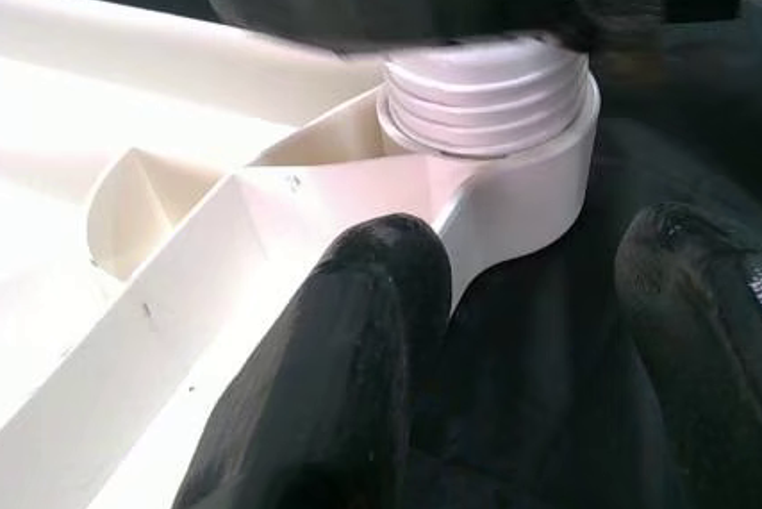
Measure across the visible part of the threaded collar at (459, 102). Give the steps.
True span ≈ 4.9 cm
Opposite edges: (379, 113), (588, 87)
Span in pixels = √((588 − 379)² + (113 − 87)²) = 211 px
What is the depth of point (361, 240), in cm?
8.4
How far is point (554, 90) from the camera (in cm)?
15.8
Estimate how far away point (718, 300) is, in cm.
7.0
